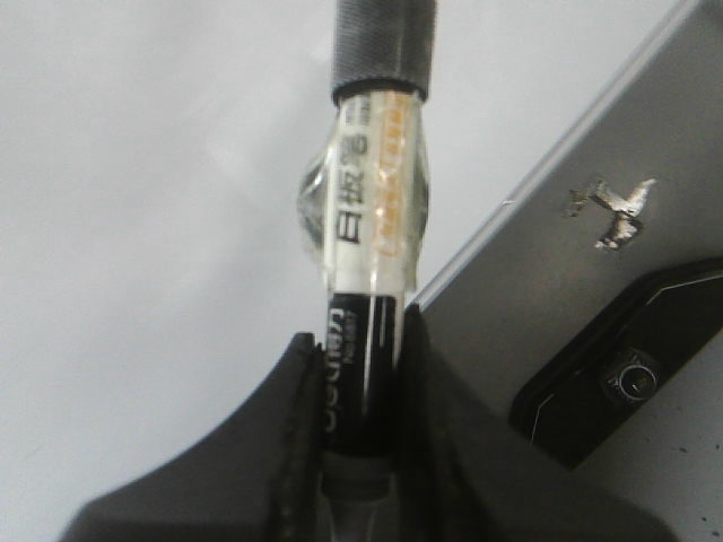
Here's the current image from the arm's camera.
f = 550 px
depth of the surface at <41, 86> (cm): 17.7
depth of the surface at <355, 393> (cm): 10.4
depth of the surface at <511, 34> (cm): 27.1
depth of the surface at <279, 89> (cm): 22.4
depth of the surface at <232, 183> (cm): 23.8
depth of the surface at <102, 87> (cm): 18.8
